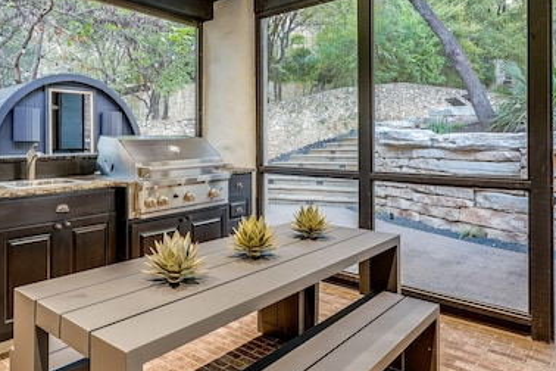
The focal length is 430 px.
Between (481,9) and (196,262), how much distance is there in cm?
276

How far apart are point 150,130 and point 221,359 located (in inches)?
93.6

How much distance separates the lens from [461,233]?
3.45 metres

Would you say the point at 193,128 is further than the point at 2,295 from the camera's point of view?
Yes

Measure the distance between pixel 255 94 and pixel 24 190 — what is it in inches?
95.8

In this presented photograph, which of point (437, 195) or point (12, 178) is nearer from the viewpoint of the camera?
point (12, 178)

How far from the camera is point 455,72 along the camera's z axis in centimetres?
330

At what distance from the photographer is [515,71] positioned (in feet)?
9.91

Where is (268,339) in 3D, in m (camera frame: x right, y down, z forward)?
(-0.08, 0.94, 2.79)

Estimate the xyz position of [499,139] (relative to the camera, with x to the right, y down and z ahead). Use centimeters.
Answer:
(151, -34, 316)

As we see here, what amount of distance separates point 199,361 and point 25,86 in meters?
2.40

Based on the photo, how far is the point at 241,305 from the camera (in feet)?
4.83

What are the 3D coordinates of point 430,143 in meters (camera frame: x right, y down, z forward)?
(1.13, -0.33, 3.39)

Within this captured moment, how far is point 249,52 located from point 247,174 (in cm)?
121

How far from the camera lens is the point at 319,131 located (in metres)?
3.96

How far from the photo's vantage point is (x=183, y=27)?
4.24 m

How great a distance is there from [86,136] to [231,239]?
2.23 meters

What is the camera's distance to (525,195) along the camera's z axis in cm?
300

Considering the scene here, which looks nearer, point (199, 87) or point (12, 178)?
point (12, 178)

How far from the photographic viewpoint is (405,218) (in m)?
3.61

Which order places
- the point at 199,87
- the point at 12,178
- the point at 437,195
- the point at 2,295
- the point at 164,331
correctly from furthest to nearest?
the point at 199,87, the point at 437,195, the point at 12,178, the point at 2,295, the point at 164,331

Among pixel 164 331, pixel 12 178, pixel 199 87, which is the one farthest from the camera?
pixel 199 87

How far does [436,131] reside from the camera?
3.39 meters
